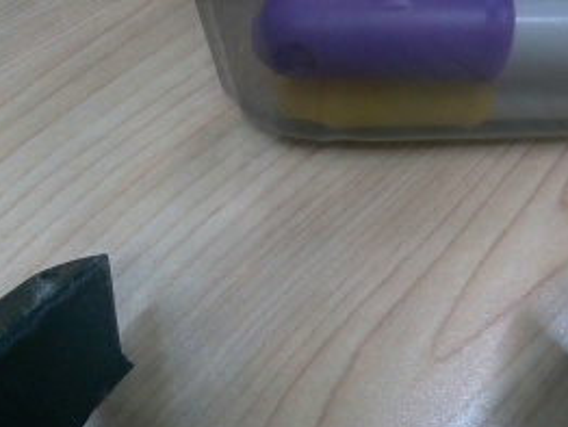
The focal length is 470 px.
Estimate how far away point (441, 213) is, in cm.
11.3
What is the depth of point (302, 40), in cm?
8.6
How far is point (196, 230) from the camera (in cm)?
11.0
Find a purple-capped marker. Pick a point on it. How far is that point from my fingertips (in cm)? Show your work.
Where the fingertips would meet: pixel (343, 291), depth ≈ 11.4 cm
Purple-capped marker: pixel (439, 40), depth ≈ 8.8 cm
Forward = object depth − fingertip depth = 8.8 − 11.4 = -2.6 cm
Right of the fingertips ≈ 1.6 cm
Down from the fingertips ≈ -4.9 cm
Total distance = √(forward² + right² + down²) = √((-2.6)² + 1.6² + (-4.9)²) = 5.8 cm
